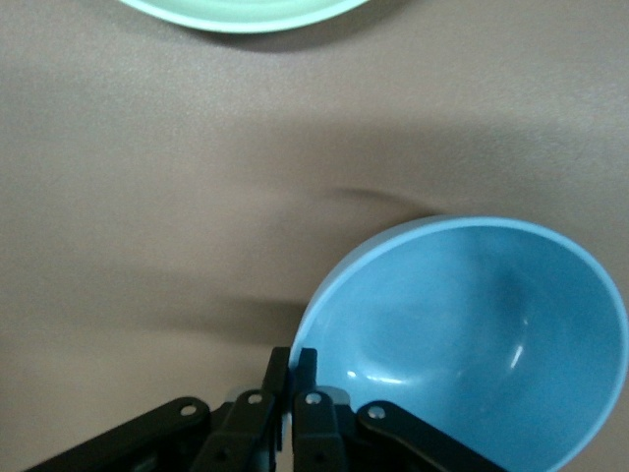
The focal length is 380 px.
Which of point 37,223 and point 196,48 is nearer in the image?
point 196,48

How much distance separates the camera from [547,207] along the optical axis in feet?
0.60

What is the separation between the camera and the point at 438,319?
19.3cm

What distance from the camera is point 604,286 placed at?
139 millimetres

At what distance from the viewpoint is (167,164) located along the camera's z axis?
0.18 meters

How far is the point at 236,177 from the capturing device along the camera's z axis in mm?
181

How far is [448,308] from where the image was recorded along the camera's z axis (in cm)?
19.1

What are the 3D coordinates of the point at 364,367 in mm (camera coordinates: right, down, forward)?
(24, 66, 197)

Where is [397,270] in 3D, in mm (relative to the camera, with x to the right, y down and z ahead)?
(38, 15, 181)

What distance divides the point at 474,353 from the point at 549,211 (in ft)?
0.26

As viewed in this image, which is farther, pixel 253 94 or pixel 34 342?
pixel 34 342

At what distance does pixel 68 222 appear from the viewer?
189 mm

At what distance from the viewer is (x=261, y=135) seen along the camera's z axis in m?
0.17

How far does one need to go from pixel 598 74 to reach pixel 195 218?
0.19 m

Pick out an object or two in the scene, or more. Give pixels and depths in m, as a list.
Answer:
- bowl [472, 335]: 0.193 m

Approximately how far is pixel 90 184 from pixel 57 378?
0.12 meters

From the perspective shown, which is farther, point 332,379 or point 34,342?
point 34,342

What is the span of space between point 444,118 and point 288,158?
0.07 m
